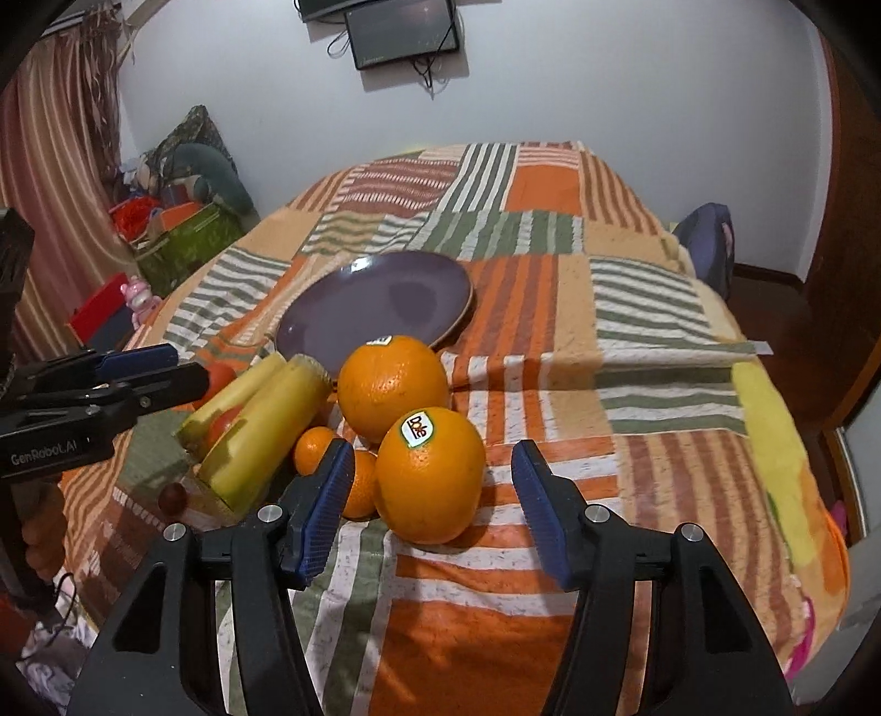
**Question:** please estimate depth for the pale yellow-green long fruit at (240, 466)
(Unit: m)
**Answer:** It's about 0.152 m away.

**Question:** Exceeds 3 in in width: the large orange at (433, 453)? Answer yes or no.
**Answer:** no

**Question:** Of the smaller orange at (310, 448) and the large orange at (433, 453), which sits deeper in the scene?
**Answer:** The smaller orange, I'd say.

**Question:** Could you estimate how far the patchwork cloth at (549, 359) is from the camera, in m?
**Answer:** 0.208 m, roughly.

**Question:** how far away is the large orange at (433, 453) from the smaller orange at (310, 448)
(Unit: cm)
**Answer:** Straight line: 8.9 cm.

